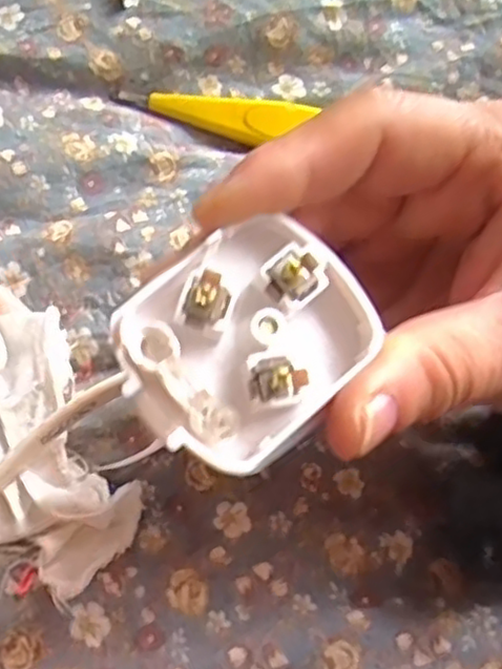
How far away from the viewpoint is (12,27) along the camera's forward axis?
0.920 feet

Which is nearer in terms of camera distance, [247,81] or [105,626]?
[105,626]

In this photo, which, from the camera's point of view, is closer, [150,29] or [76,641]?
[76,641]

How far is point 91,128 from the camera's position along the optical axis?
0.27m

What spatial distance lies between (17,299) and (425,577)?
16.5cm

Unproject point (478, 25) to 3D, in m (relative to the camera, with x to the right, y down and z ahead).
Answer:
(0.090, -0.123, 0.289)

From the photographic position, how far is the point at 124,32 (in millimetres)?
279

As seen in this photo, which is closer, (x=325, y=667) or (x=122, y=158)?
(x=325, y=667)

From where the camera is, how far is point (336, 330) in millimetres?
156

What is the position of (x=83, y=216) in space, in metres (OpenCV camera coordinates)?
(-0.061, -0.043, 0.260)

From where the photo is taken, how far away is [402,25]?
0.29 m

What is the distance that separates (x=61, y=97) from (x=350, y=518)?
0.627 ft

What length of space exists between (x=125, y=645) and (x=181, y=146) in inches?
6.97

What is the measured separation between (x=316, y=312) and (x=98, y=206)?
13.5cm

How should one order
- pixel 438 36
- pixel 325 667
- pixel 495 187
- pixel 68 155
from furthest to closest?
pixel 438 36, pixel 68 155, pixel 325 667, pixel 495 187

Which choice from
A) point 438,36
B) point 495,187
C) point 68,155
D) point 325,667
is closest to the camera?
point 495,187

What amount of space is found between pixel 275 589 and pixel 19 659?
0.260 feet

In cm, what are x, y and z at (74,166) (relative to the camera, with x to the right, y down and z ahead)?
(-6.6, -6.2, 26.5)

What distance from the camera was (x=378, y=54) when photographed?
0.948 ft

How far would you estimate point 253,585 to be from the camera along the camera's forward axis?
0.707 feet

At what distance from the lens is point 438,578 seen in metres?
0.22

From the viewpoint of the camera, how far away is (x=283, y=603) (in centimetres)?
21.5

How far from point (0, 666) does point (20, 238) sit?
0.14 meters
